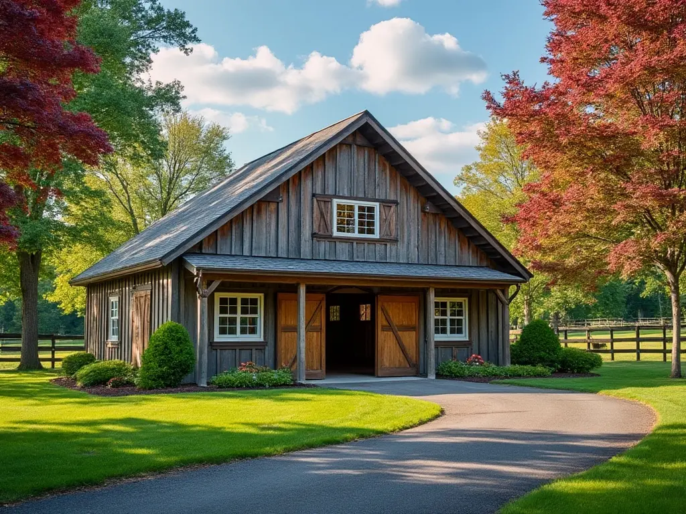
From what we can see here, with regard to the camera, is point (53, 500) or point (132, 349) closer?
point (53, 500)

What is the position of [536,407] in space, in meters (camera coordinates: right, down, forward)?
(3.48, 2.72, 12.85)

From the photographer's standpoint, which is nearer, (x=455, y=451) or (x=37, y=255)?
(x=455, y=451)

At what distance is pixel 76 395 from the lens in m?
15.9

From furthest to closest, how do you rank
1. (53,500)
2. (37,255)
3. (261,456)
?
(37,255)
(261,456)
(53,500)

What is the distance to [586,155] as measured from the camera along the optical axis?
17.7 metres

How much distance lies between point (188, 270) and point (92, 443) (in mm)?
8412

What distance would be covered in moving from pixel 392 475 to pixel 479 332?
48.9 feet

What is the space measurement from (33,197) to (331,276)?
13886 millimetres

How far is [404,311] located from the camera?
2109cm

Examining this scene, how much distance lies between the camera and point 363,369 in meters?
23.2

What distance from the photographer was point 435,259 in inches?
845

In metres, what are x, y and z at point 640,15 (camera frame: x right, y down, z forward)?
(7.10, -5.78, 17.02)

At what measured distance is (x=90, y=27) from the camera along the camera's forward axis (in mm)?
25125

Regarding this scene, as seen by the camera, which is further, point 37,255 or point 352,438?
point 37,255

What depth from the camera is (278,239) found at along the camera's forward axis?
62.4 ft

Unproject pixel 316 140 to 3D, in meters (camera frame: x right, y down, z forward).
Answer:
(-0.78, -3.46, 21.14)

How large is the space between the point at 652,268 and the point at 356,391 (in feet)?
47.9

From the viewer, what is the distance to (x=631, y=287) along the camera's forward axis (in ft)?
233

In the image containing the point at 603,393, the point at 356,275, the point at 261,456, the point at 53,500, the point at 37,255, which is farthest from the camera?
the point at 37,255

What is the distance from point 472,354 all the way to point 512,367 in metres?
1.75

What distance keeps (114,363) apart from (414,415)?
995 centimetres

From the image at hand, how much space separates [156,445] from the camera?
9.14 m
